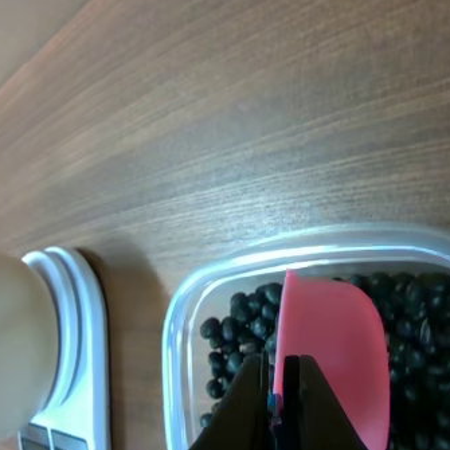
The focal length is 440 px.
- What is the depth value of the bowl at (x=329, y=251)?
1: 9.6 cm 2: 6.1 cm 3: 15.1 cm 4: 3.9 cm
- 3
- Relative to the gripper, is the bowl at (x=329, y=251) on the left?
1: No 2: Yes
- 1
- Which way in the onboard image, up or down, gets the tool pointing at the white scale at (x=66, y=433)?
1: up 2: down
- 2
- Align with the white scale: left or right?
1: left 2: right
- 1
